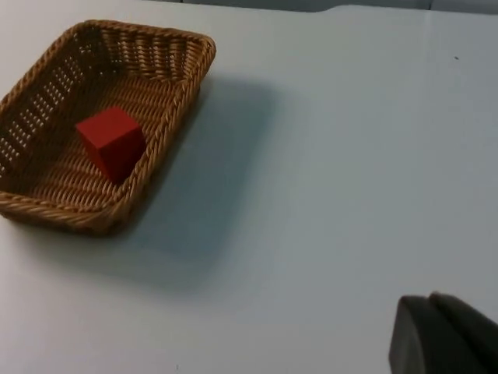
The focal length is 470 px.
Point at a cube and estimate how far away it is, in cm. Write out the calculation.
Pixel: (111, 142)
Opposite edges: (89, 158), (142, 132)
Apparent size = √((142 − 89)² + (158 − 132)²) = 59 px
Real size ≈ 6.6 cm
Depth = focal length × real size / apparent size = 470 × 6.6 / 59 = 52.6 cm
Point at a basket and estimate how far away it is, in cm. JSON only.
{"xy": [173, 117], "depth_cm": 51.5}
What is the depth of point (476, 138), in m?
0.549
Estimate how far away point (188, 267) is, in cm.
45.1
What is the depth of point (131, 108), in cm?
59.2
